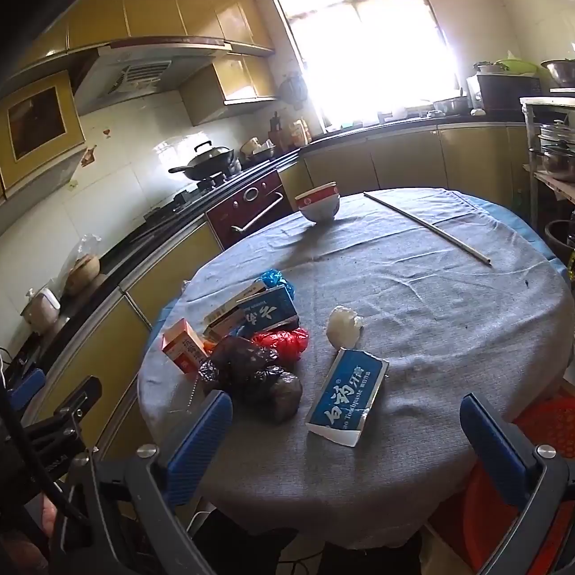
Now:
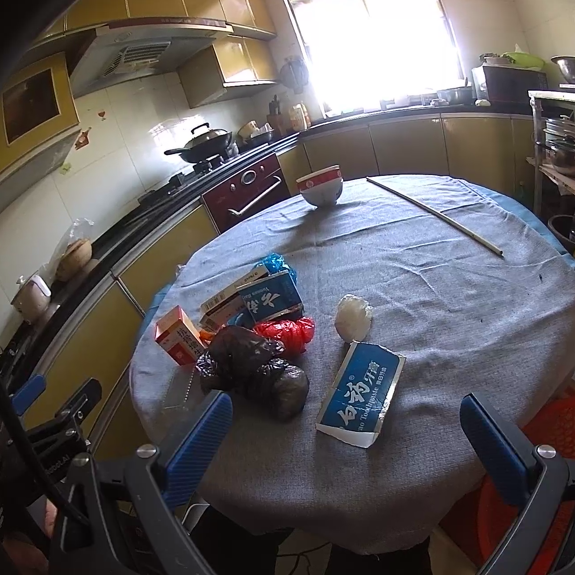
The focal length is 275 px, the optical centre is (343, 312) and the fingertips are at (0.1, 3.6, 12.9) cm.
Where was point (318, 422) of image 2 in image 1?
[308, 422]
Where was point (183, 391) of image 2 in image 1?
[187, 398]
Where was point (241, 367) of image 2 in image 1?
[239, 374]
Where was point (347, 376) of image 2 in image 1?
[334, 380]
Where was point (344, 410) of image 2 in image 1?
[330, 410]
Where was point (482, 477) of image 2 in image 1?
[468, 476]
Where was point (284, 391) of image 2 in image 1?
[279, 395]
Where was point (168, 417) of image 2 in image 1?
[171, 421]
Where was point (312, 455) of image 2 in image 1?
[304, 453]
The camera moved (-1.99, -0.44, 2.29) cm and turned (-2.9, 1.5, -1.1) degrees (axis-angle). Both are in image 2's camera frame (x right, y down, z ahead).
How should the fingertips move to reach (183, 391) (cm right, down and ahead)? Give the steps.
In image 1: (187, 398)
Lens distortion: too large to triangulate
Estimated depth ≈ 26.9 cm
Right of the camera ≈ -18.6 cm
Down from the camera ≈ 9.2 cm
Offset = (right, down, depth) - fingertips = (-18.6, 9.2, 26.9) - (0.1, 3.6, 12.9) = (-18.7, 5.6, 14.0) cm
Between the fingers? no
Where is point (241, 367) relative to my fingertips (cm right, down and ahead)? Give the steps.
In image 1: (239, 374)
Lens distortion: too large to triangulate
Estimated depth ≈ 24.8 cm
Right of the camera ≈ -9.8 cm
Down from the camera ≈ 5.3 cm
Offset = (right, down, depth) - fingertips = (-9.8, 5.3, 24.8) - (0.1, 3.6, 12.9) = (-9.9, 1.7, 11.9) cm
Between the fingers? no
